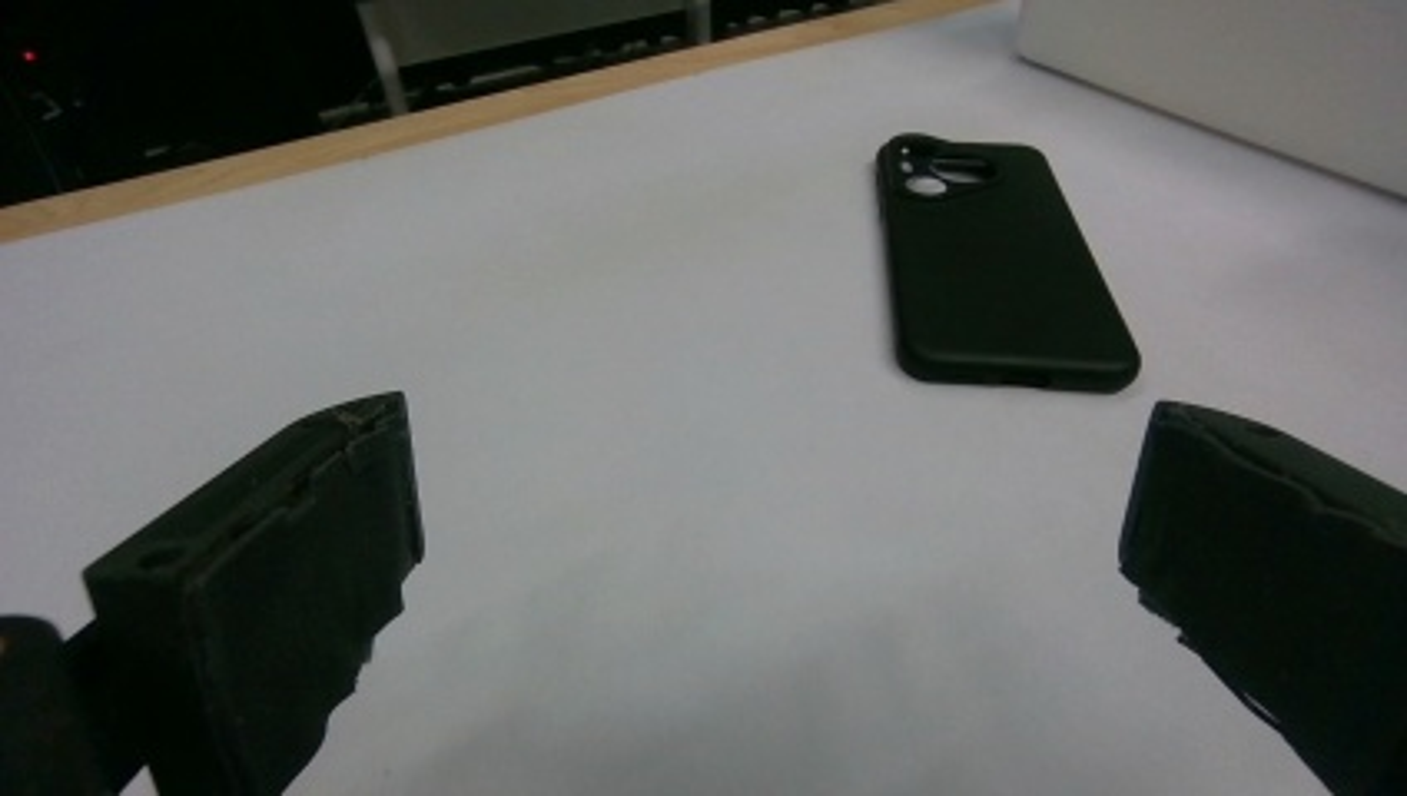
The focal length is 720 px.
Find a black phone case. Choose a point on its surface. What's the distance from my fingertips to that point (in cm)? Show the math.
Where the fingertips would meet: at (765, 447), depth ≈ 11.4 cm
Black phone case: at (1010, 320), depth ≈ 24.5 cm
Forward = object depth − fingertip depth = 24.5 − 11.4 = 13.1 cm
Right of the fingertips ≈ 9.5 cm
Down from the fingertips ≈ -3.4 cm
Distance = √(forward² + right² + down²) = √(13.1² + 9.5² + (-3.4)²) = 16.5 cm
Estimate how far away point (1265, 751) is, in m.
0.153
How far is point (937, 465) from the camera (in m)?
0.212
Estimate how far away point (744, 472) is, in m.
0.212
